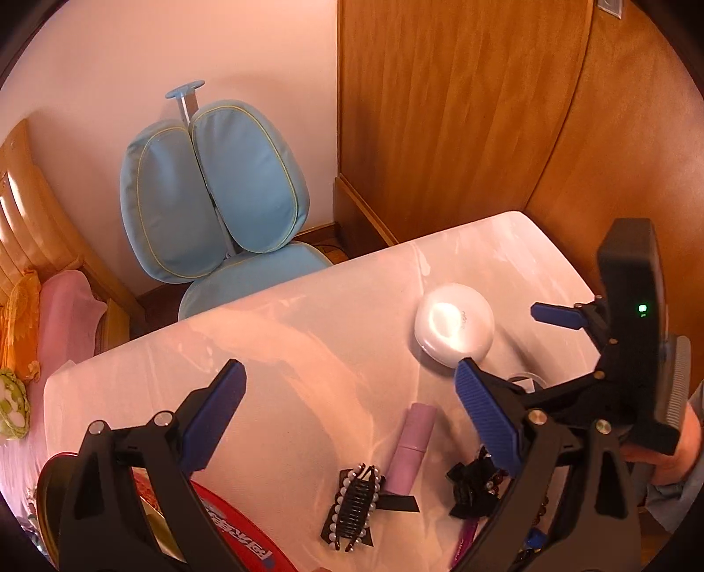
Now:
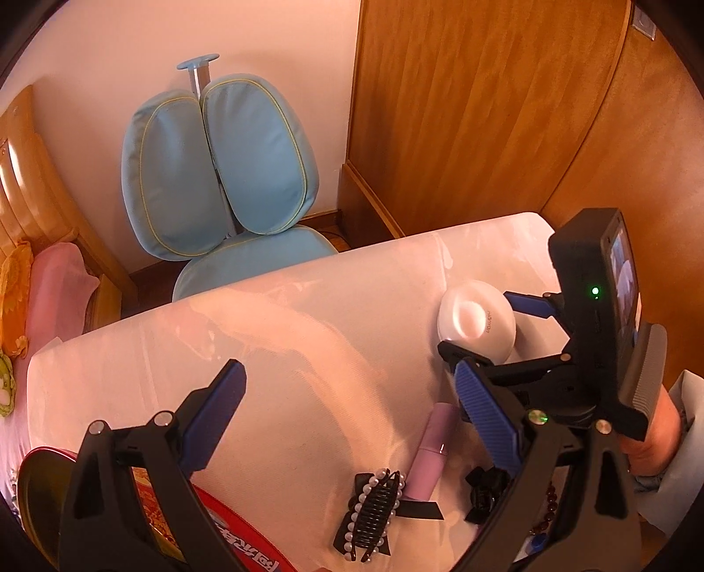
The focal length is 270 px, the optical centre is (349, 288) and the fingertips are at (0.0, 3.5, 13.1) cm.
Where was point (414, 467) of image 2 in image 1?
[393, 463]
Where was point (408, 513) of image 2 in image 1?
[387, 506]
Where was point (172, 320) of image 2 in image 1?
[175, 339]
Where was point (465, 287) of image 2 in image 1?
[442, 290]
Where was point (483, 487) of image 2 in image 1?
[465, 482]
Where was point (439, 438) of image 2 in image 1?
[417, 436]
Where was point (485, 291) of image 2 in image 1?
[463, 293]
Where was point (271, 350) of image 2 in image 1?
[261, 360]
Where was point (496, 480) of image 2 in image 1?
[477, 476]
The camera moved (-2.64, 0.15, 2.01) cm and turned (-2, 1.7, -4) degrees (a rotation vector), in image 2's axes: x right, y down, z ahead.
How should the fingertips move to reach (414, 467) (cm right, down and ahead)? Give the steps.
Same point in image 1: (393, 463)
Lens distortion: too large to triangulate
Depth ≈ 15.1 cm
Right of the camera ≈ 4.5 cm
Down from the camera ≈ 12.3 cm
From the fingertips = (right, down, depth) - fingertips = (4.5, 12.3, 15.1) - (0.0, 3.5, 13.1) = (4.5, 8.8, 2.0) cm
Between the fingers? no
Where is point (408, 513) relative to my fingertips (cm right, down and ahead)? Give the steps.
Same point in image 1: (387, 506)
Lens distortion: too large to triangulate
Depth ≈ 12.6 cm
Right of the camera ≈ 3.8 cm
Down from the camera ≈ 14.6 cm
From the fingertips = (right, down, depth) - fingertips = (3.8, 14.6, 12.6) - (0.0, 3.5, 13.1) = (3.8, 11.1, -0.5) cm
Between the fingers? no
